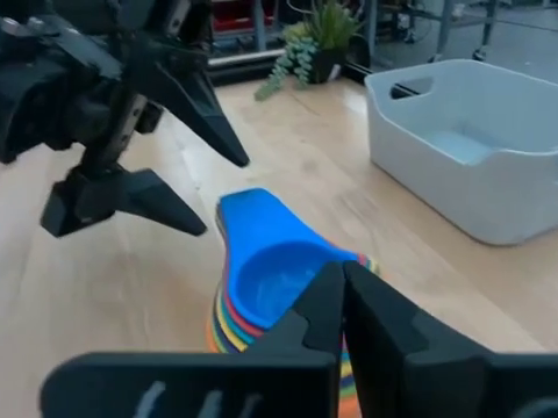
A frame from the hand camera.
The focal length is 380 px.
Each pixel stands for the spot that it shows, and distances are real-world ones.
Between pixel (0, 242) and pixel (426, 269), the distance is 33.5cm.
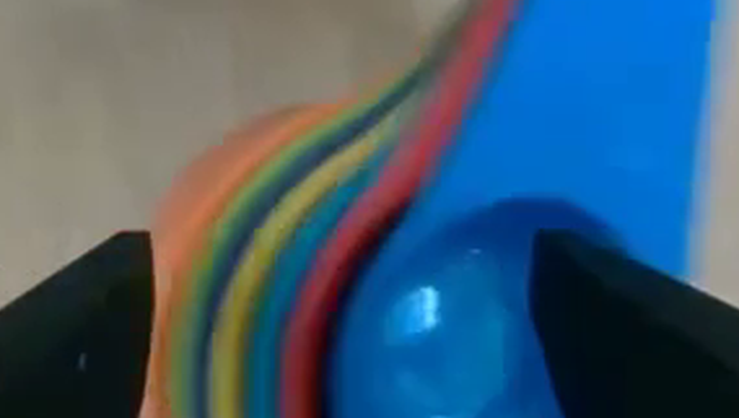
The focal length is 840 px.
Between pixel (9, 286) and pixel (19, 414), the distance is 14.4cm.
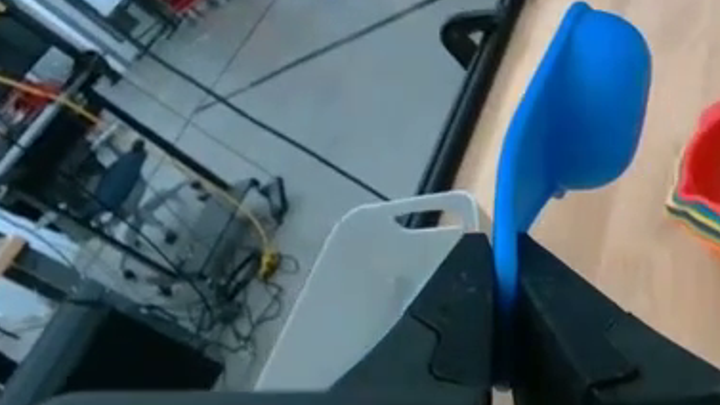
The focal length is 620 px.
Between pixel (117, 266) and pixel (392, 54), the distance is 172.5cm.
